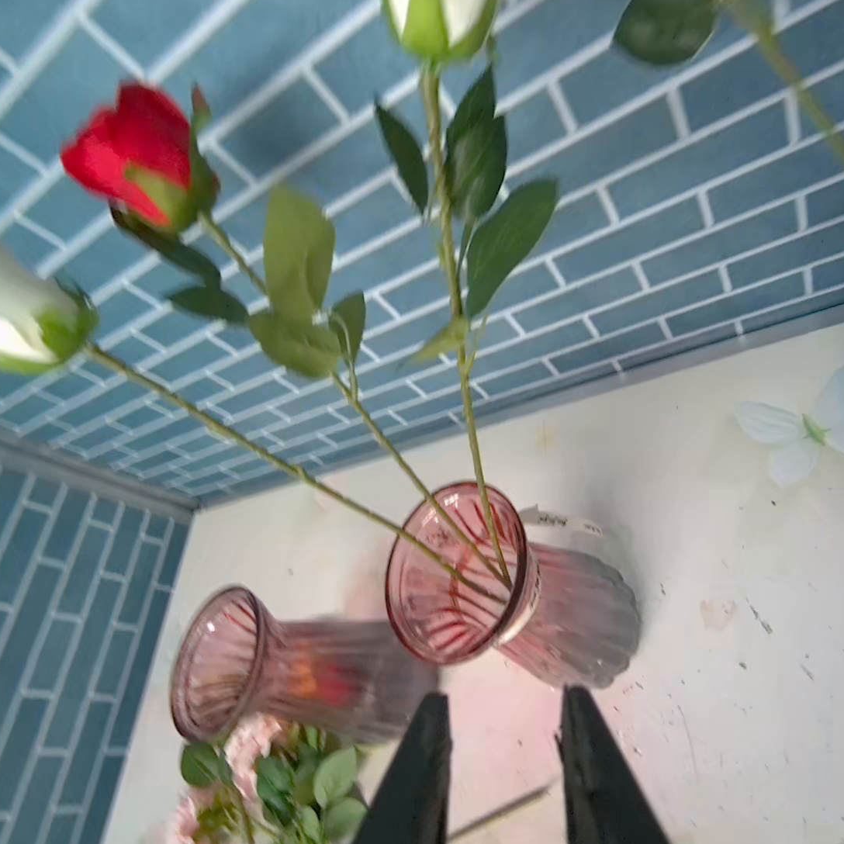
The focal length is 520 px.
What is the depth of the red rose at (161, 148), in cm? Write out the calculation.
True size ≈ 5.4 cm
Edge pixels: (115, 202), (187, 119)
Size in pixels = √((187 - 115)² + (202 - 119)²) = 110 px
Distance = focal length × true size / size in pixels = 520 × 5.4 / 110 = 25.5 cm
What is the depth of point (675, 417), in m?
0.511
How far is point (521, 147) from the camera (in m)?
0.364
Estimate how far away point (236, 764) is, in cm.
53.7
